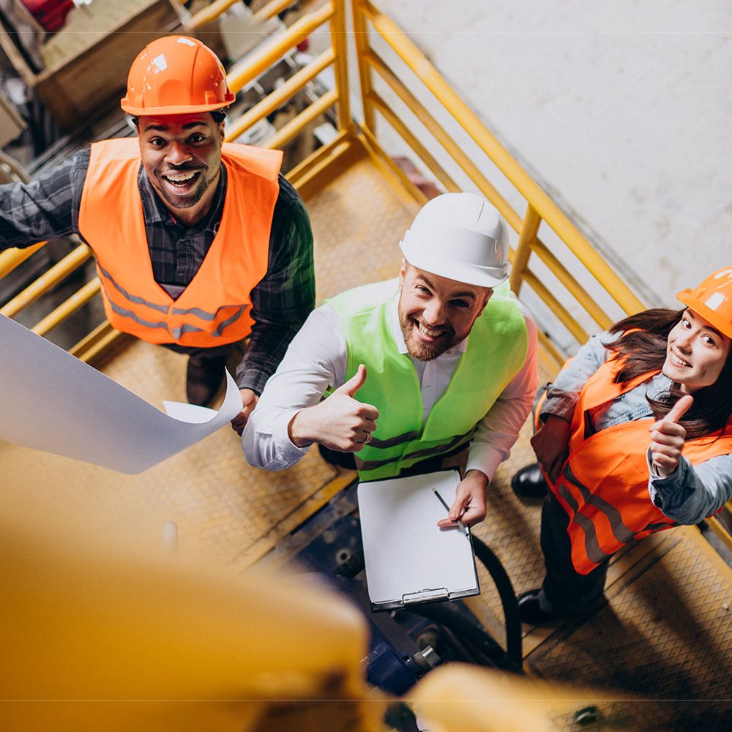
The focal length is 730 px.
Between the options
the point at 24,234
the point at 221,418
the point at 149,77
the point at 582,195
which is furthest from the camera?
the point at 582,195

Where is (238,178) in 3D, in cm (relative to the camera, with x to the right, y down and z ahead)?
(-34, -50, 195)

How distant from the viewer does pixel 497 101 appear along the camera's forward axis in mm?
4340

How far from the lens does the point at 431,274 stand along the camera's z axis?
65.8 inches

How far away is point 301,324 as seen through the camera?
7.24 ft

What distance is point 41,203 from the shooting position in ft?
6.36

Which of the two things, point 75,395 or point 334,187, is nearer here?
point 75,395

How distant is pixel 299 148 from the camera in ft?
11.1

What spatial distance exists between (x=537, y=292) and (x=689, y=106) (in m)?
2.30

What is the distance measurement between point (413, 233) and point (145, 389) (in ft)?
4.91

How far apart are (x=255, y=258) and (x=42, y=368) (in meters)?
1.35

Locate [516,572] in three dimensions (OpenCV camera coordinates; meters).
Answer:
(0.52, 0.72, 2.53)

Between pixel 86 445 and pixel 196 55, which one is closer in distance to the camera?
pixel 86 445

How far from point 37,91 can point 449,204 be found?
260 cm

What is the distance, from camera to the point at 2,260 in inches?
82.4

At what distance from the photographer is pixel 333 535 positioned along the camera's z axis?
247 cm

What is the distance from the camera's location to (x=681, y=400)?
5.08ft

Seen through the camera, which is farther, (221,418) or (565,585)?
(565,585)

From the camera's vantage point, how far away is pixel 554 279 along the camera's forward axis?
12.7ft

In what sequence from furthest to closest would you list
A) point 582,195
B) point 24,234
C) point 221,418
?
point 582,195
point 24,234
point 221,418

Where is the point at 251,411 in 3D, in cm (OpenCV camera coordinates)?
(-32, 13, 202)

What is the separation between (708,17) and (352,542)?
12.6 ft

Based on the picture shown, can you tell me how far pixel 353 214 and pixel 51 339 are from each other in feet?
4.55
